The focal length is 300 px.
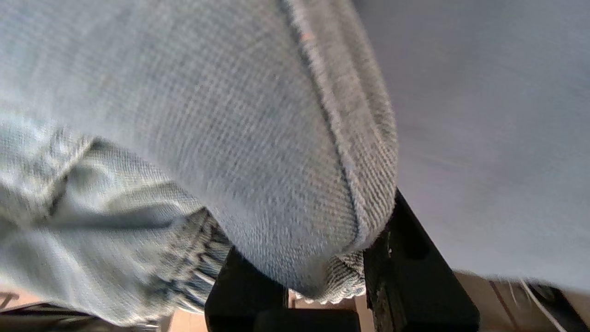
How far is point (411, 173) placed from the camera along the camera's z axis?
12.7 centimetres

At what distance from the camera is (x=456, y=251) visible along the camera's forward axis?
16.3 centimetres

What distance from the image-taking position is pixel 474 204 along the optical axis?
13.8cm

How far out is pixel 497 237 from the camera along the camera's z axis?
15.3 centimetres

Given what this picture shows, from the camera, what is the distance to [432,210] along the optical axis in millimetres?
141

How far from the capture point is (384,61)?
3.88 inches

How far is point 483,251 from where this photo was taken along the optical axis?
0.16 metres

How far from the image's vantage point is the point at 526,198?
0.439ft
